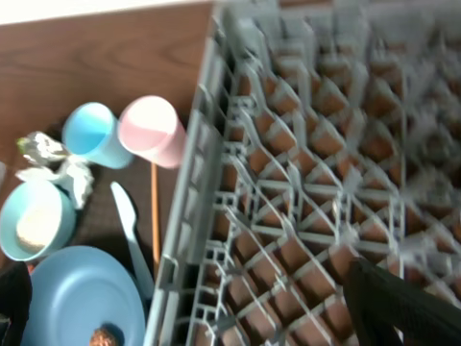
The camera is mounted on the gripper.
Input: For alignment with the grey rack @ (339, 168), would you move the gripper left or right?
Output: right
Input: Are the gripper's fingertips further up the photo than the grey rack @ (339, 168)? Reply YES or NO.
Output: NO.
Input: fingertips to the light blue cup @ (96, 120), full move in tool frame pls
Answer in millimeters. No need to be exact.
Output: 126 left / 44 down / 347 forward
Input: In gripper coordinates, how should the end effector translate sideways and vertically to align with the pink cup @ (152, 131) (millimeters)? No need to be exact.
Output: 47 left / 52 down
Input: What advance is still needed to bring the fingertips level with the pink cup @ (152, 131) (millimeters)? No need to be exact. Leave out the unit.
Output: 325
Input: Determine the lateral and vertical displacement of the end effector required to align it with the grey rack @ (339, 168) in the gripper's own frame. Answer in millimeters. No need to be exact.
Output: 173 right / 73 down
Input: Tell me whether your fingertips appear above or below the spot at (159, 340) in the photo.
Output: Above.
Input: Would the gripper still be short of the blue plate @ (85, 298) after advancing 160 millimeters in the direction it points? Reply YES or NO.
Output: YES.
